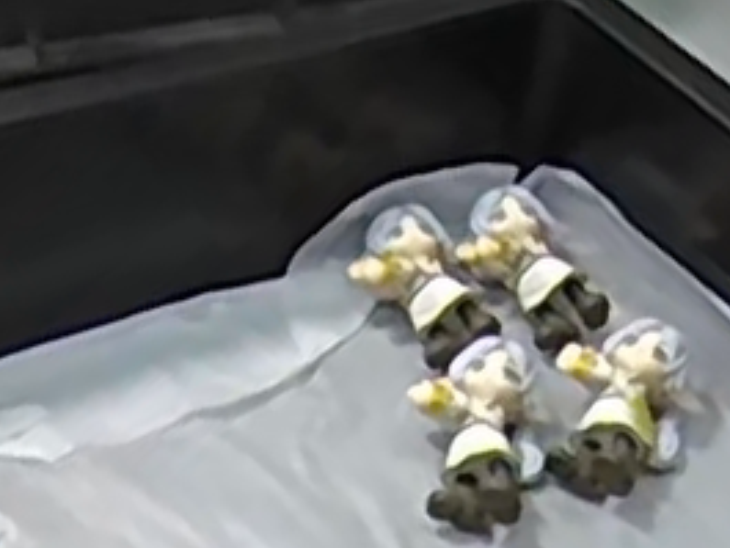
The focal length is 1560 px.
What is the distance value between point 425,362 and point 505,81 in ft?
0.355

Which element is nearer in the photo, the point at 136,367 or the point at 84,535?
the point at 84,535

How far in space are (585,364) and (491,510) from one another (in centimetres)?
5.9

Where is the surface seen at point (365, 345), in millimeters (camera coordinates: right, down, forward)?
(0, 23, 501)

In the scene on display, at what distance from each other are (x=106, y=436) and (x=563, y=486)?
0.447ft

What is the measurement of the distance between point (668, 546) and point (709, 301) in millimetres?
80

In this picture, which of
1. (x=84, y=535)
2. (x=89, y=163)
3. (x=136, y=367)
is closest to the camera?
(x=84, y=535)

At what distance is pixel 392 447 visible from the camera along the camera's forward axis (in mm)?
470

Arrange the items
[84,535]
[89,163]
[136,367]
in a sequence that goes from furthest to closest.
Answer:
1. [89,163]
2. [136,367]
3. [84,535]

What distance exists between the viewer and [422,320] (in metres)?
0.496

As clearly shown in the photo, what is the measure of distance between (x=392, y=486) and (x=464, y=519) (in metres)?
0.026

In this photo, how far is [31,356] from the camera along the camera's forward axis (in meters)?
0.486

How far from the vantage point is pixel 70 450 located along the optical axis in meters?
0.457

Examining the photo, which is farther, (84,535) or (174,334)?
(174,334)

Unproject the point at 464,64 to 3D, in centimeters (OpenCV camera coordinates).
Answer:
(3.4, -7.2, 53.7)

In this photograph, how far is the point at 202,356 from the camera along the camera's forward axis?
0.492 m

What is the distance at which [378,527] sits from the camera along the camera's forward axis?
1.455ft

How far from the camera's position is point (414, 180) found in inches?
20.55

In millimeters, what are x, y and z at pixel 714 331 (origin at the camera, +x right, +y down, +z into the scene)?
(110, 18, 488)

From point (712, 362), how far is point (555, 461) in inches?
2.66

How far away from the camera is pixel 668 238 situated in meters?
0.495

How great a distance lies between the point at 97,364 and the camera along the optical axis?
0.486m
